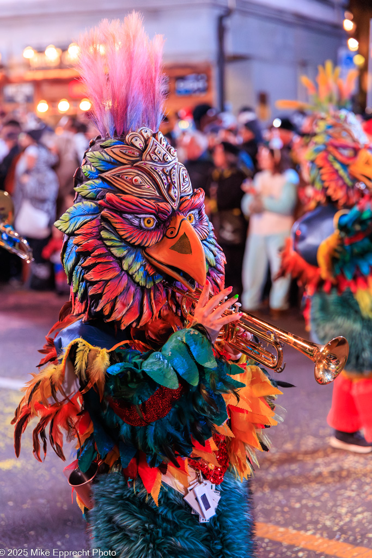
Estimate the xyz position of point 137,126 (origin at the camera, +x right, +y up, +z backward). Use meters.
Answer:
(-0.14, 0.45, -2.07)

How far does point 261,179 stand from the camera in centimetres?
724

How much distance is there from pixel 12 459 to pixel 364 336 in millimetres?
2184

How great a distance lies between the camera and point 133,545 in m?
1.85

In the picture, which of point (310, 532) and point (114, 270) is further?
point (310, 532)

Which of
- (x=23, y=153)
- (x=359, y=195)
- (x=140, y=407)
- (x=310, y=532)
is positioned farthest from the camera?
(x=23, y=153)

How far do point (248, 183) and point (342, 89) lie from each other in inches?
117

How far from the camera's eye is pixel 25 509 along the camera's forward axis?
3.54 meters

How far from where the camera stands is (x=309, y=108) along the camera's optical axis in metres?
4.40

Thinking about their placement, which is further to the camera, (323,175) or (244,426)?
(323,175)

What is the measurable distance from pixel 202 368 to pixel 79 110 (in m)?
14.1

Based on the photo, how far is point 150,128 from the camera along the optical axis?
6.91ft

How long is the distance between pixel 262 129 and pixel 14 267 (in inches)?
157

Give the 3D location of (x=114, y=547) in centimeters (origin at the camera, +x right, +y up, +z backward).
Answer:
(-19, -73, -189)

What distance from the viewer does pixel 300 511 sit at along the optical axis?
11.2ft

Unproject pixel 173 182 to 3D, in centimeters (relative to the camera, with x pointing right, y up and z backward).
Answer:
(-4, 28, -204)

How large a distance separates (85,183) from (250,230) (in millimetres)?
5593

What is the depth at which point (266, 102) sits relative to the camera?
1446 centimetres

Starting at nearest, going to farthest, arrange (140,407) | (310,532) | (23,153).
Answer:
(140,407) < (310,532) < (23,153)

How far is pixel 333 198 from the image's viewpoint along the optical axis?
3.93m

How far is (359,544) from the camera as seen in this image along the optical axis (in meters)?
3.10

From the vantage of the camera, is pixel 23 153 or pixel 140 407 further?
pixel 23 153

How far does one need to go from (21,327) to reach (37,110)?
34.6 feet
